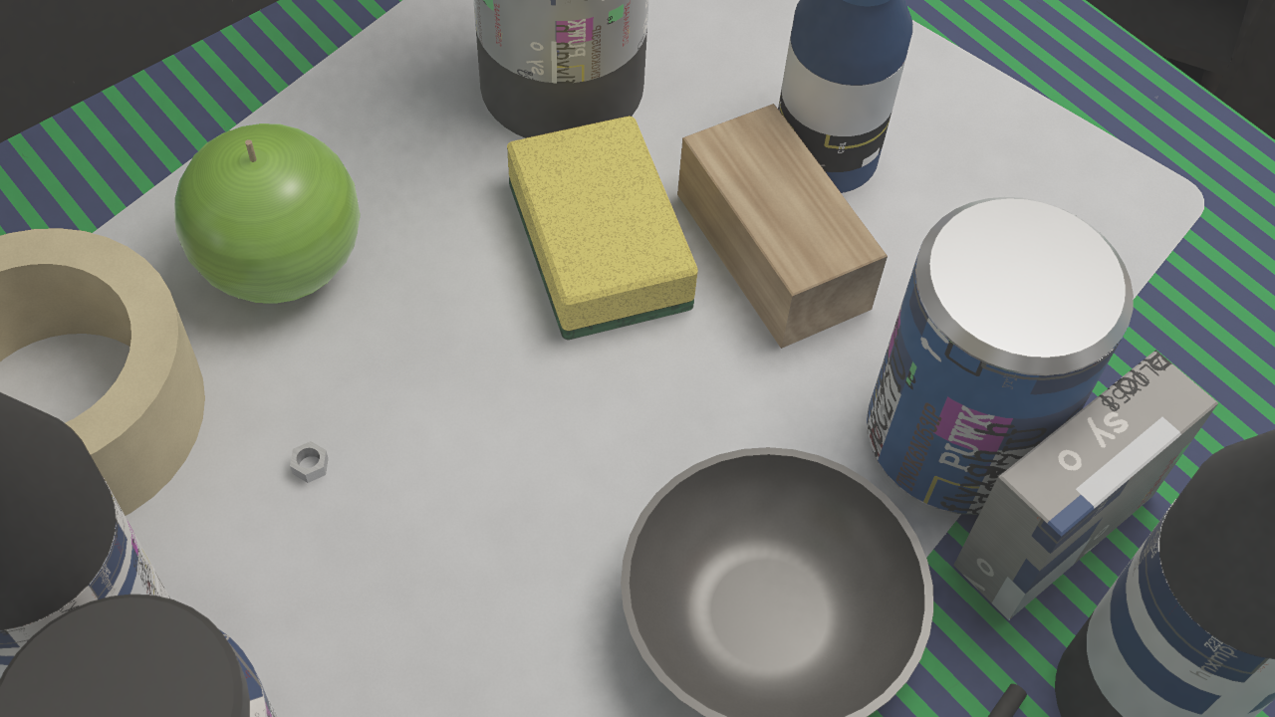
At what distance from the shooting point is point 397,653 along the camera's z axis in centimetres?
54.1

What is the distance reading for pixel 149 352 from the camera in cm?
55.0

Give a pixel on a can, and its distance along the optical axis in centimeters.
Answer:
[993,346], 49.0 centimeters

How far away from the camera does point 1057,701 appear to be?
54.0cm

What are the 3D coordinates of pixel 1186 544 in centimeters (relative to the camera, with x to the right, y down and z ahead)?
(15.6, 5.3, 42.6)

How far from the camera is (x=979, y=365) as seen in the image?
49.5 centimetres

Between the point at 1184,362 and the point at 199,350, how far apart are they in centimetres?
40.6

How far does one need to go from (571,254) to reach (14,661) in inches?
10.88

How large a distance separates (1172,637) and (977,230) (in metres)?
0.151

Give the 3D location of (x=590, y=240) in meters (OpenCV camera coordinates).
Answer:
(-0.019, -0.048, 0.609)

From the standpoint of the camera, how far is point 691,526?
559 millimetres

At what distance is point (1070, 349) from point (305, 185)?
291mm

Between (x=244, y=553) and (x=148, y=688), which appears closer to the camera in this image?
(x=148, y=688)

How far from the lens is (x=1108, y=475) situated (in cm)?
50.9

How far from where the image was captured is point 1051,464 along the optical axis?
51.0 cm

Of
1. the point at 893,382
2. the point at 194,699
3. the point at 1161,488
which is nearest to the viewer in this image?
the point at 194,699

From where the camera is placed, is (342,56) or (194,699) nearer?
(194,699)

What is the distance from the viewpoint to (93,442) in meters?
0.529

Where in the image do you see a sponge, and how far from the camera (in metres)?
(601, 227), 0.613 metres
